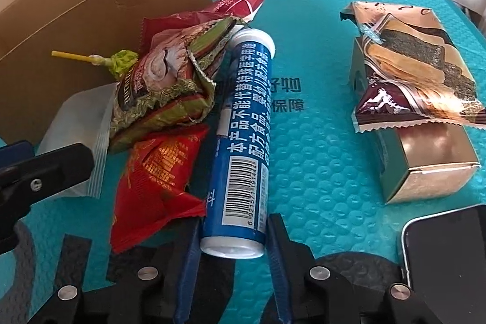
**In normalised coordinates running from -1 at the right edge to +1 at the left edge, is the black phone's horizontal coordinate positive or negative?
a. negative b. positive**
a. negative

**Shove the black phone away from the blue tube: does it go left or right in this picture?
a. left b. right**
b. right

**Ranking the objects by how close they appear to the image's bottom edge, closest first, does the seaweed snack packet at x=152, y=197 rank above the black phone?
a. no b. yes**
a. no

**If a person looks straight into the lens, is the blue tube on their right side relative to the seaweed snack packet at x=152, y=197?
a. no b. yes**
a. no

